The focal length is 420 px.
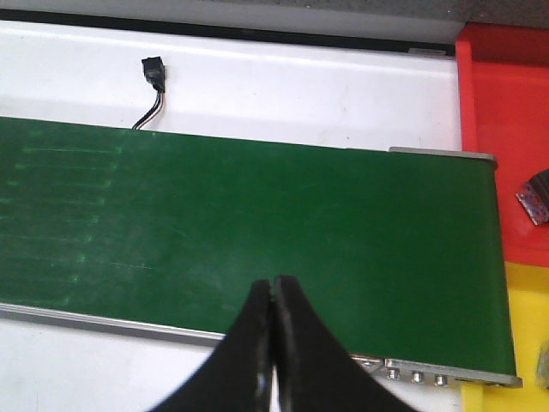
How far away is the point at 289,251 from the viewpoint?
11.44 inches

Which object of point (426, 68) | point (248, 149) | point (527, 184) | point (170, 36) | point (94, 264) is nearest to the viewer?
point (94, 264)

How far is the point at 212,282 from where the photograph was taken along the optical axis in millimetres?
283

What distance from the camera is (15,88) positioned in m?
0.463

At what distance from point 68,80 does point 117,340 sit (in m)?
0.290

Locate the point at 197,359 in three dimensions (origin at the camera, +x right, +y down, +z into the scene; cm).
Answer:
(-5.7, 12.5, 32.7)

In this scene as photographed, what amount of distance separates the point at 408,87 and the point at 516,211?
0.160 metres

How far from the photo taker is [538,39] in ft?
1.344

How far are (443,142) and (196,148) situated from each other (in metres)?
0.234

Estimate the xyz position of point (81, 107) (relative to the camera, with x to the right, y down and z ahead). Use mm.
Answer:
(-199, -92, 445)

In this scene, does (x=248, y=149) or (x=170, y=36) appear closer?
(x=248, y=149)

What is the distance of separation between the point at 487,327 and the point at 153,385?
0.236m

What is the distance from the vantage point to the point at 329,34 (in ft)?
1.555

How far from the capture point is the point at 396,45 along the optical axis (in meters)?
0.465

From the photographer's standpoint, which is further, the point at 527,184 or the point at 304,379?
the point at 527,184

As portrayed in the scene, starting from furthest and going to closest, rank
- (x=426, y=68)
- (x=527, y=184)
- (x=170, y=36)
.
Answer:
(x=170, y=36) > (x=426, y=68) > (x=527, y=184)

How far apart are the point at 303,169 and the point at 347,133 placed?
11.6 cm

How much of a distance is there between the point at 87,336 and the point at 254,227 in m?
0.165

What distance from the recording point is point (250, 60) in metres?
0.465

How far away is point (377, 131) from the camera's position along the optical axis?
0.414 m

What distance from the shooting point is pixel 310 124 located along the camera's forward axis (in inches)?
16.63

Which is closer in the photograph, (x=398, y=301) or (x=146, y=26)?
(x=398, y=301)

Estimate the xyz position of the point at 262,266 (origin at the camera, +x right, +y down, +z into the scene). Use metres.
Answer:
(-0.006, 0.048, 0.287)
